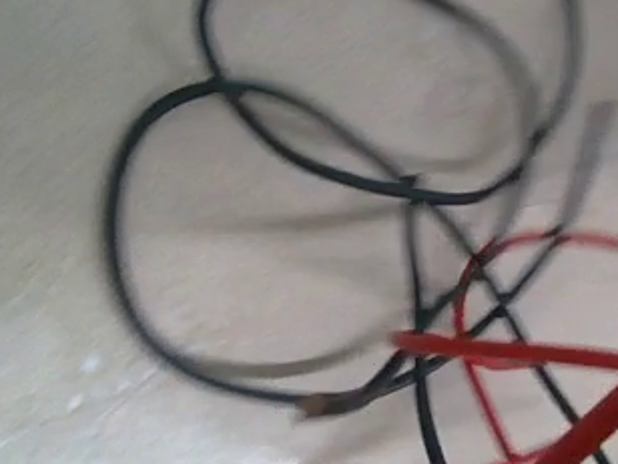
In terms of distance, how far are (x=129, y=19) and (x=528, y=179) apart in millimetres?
122

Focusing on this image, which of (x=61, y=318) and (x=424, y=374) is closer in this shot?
(x=61, y=318)

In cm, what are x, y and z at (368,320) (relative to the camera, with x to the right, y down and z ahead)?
(1.6, 2.3, 20.2)

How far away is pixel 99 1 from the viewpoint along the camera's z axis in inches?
6.42

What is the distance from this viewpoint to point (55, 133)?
161 mm

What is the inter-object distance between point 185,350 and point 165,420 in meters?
0.016

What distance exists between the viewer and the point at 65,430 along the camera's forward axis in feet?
0.546

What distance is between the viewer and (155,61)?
0.170 metres

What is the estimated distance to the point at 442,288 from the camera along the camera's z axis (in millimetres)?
214

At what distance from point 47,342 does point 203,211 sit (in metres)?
0.041

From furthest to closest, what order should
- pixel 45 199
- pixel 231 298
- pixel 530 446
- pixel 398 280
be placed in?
pixel 530 446 > pixel 398 280 > pixel 231 298 > pixel 45 199

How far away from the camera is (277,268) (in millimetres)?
188

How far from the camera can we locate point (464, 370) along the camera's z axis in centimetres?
22.0

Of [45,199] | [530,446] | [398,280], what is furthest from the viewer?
[530,446]

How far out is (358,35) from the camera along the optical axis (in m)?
0.194

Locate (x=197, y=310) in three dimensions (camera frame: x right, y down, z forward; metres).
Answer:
(-0.024, 0.017, 0.179)

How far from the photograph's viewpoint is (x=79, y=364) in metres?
0.167

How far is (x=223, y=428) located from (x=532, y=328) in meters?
0.101

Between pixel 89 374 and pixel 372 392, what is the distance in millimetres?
71

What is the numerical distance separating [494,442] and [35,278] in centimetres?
13.8

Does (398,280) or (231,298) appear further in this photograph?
(398,280)

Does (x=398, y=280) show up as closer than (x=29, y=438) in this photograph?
No

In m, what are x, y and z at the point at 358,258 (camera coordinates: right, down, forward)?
(0.013, 0.007, 0.199)
